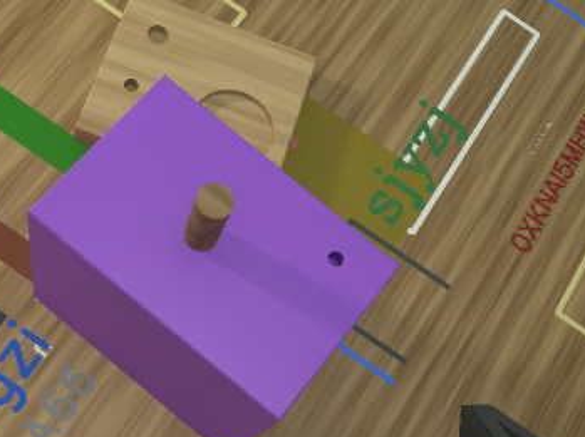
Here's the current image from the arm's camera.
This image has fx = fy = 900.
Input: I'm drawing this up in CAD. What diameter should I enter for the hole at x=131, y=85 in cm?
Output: 0.5
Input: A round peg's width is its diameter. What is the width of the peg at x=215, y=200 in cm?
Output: 0.9
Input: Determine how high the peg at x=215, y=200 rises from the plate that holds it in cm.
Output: 2.2
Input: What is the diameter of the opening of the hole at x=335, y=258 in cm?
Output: 0.4
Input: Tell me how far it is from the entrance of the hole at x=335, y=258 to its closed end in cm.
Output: 0.5
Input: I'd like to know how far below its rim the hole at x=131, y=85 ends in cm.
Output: 0.4
